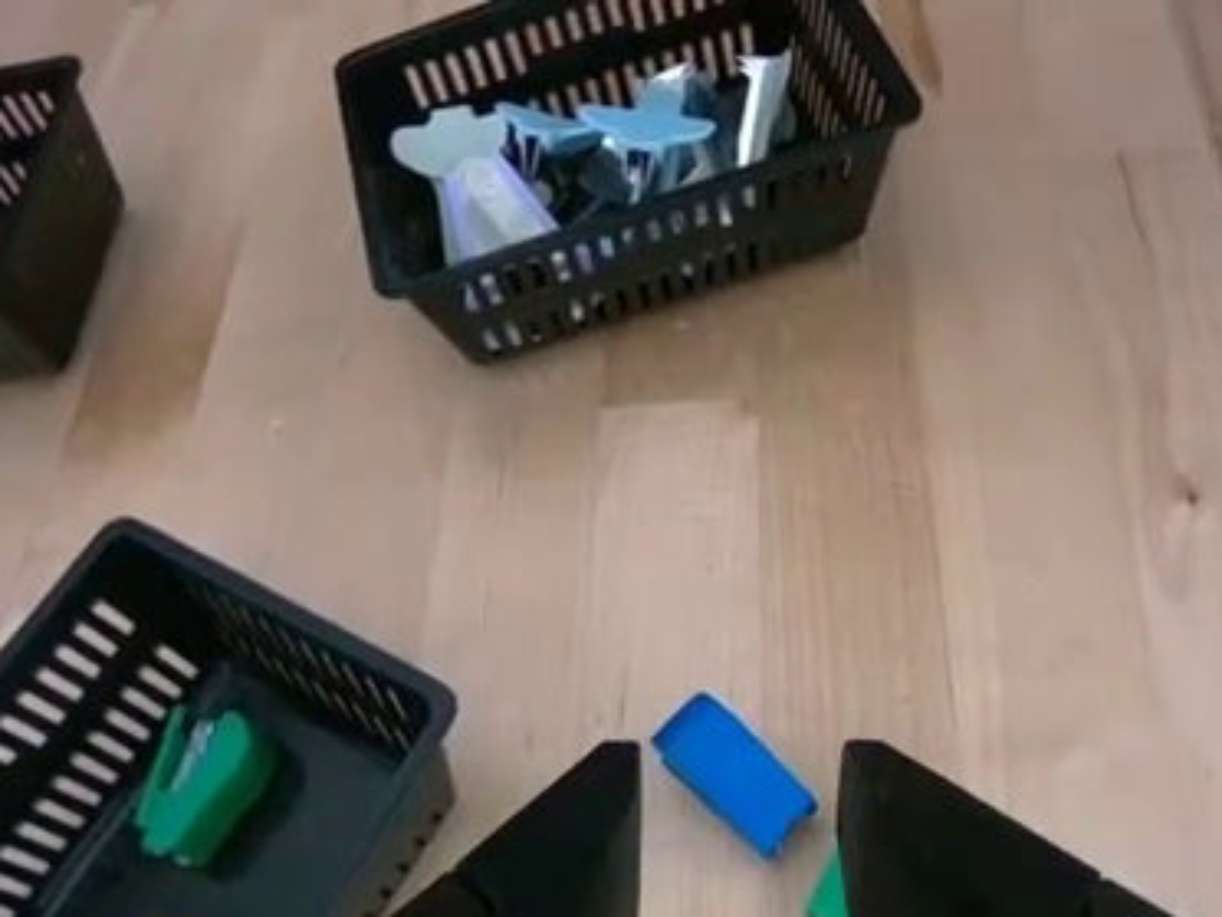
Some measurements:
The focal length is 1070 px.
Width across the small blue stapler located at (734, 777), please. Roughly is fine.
approx. 2 cm
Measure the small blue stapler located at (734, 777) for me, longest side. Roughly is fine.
approx. 4 cm
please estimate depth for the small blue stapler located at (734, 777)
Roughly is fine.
approx. 24 cm
